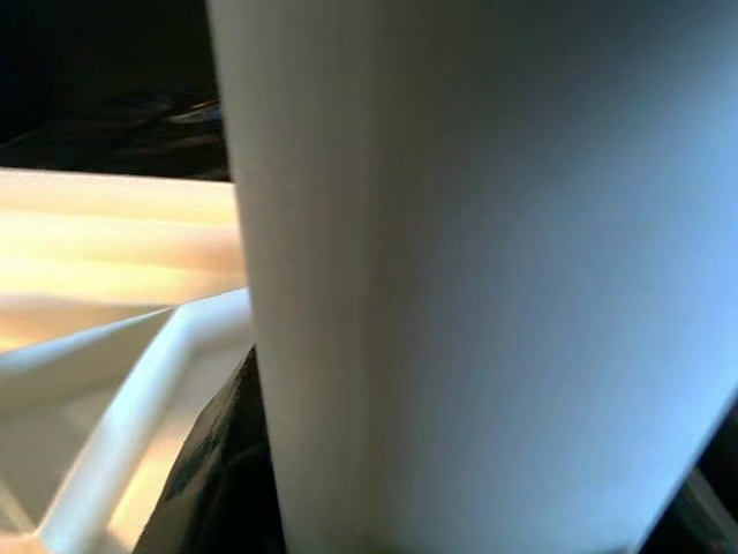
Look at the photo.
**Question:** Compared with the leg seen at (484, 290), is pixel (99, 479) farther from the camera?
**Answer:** yep

